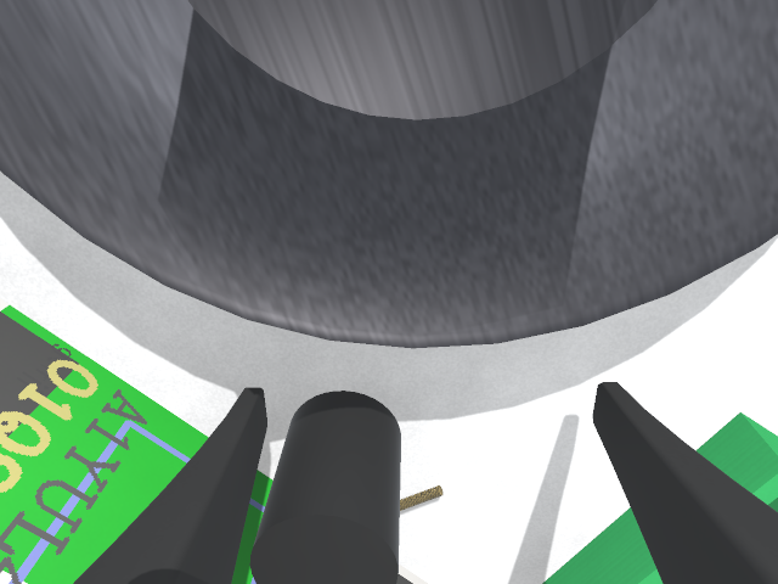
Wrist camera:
Which side of the fingers is the cylinder seen at (333, 497) on, and how far over? Tell me briefly. -> Around 0.021 meters left.
Which side of the fingers is the spot at (9, 213) on, and how far over? Tell me briefly. -> Around 0.096 meters left.
Which side of the fingers is the spot at (229, 361) on, and how far over? Tell me briefly. -> Around 0.050 meters left.
Which side of the fingers is the spot at (512, 48) on, and how far over? Tell me briefly. -> Around 0.014 meters right.
Compute the x-y correction (tool frame, no approach) needed to point the gripper at the bolt seen at (421, 498). Answer in a sentence. -> It needs 0.001 meters left and 0.039 meters down.
how far till the fingertips are even with the bolt seen at (421, 498)
Tell me briefly. -> 0.010 meters along the approach axis.
What depth does the camera see the cylinder seen at (333, 497) at? Tell me briefly. -> 0.114 meters from the camera.
